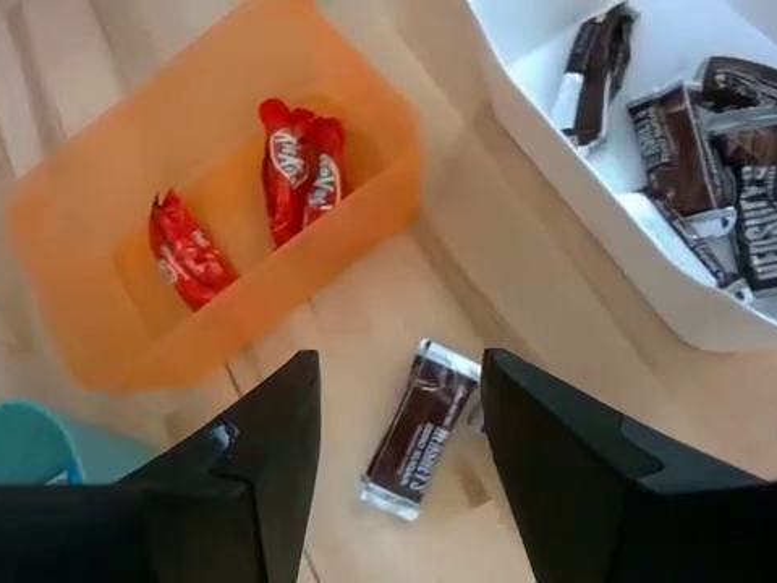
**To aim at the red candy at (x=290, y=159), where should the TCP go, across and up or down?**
left by 4.9 centimetres, then up by 2.2 centimetres

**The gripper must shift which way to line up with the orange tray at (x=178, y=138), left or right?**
left

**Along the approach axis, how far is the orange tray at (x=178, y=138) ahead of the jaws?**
20.2 centimetres

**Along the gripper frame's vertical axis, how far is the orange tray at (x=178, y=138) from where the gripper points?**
up by 3.1 centimetres

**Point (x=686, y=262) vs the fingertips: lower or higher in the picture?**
higher

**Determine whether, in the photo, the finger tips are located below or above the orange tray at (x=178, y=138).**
below

